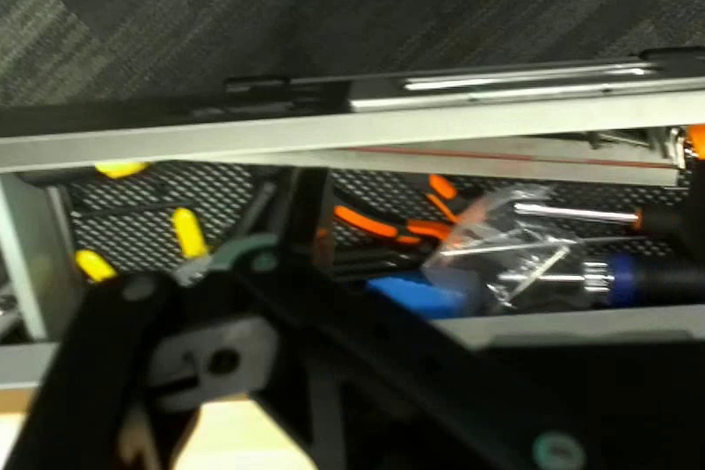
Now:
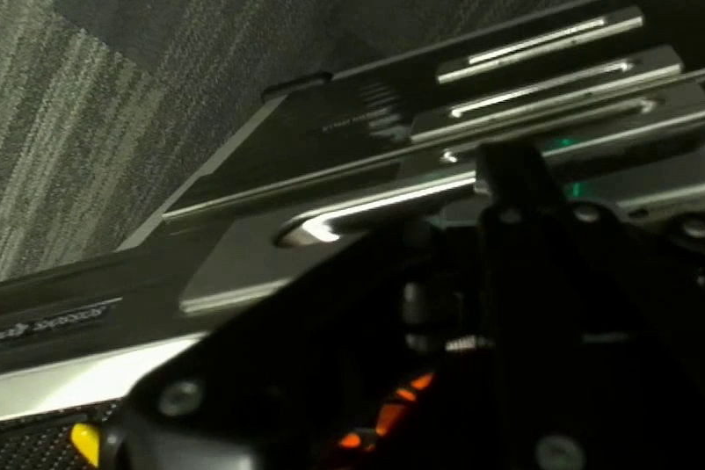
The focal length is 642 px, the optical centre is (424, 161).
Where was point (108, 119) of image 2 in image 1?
[43, 72]
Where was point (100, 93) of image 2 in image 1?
[42, 47]
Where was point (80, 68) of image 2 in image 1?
[28, 20]
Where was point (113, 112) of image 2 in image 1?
[51, 67]
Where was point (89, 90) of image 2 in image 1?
[31, 41]
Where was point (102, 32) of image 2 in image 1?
out of view
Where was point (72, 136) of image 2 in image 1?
out of view
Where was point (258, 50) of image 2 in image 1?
[212, 43]
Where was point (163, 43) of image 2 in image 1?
[123, 16]
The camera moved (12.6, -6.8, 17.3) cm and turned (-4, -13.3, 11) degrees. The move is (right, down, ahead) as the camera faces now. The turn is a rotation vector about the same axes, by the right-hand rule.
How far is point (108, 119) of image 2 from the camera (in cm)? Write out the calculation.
In image 1: (43, 72)
Lens distortion: small
Corrected for the turn = (43, 72) rotated by (4, 13.3, -11) degrees = (208, 92)
Disparity in x = 208 − 108 = 100 px
Pixels from centre = 208 − 424 = -216 px
Depth = (focal length × move right − pixels from centre × move ahead) / disparity = (642 × 12.6 − (-216) × 17.3) / 100 = (8089.2 − (-3736.8)) / 100 = 11826 / 100 = 118.3 cm
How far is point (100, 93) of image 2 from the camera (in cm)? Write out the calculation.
In image 1: (42, 47)
Lens distortion: small
Corrected for the turn = (42, 47) rotated by (4, 13.3, -11) degrees = (202, 70)
Disparity in x = 202 − 100 = 102 px
Pixels from centre = 202 − 424 = -222 px
Depth = (focal length × move right − pixels from centre × move ahead) / disparity = (642 × 12.6 − (-222) × 17.3) / 102 = (8089.2 − (-3840.6)) / 102 = 11929.8 / 102 = 117.0 cm
